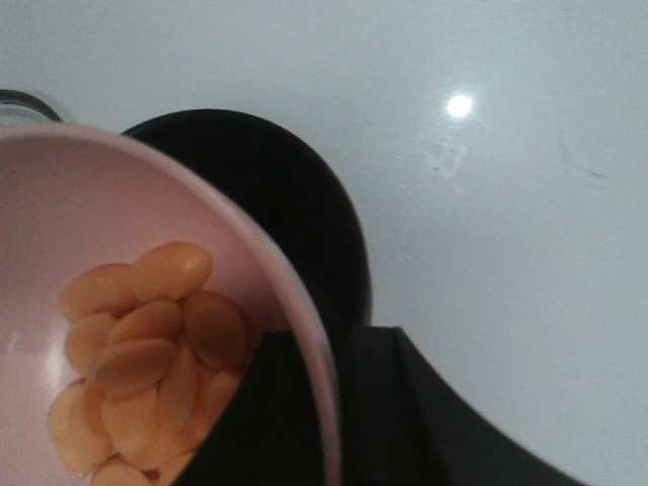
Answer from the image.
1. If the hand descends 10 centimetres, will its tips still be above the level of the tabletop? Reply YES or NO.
YES
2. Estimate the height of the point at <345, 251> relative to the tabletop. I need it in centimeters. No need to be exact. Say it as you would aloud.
eight centimetres
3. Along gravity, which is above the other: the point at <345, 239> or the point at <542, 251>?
the point at <345, 239>
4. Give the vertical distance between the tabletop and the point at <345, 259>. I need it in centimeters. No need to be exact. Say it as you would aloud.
eight centimetres
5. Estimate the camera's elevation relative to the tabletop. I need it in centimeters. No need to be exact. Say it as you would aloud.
thirty centimetres
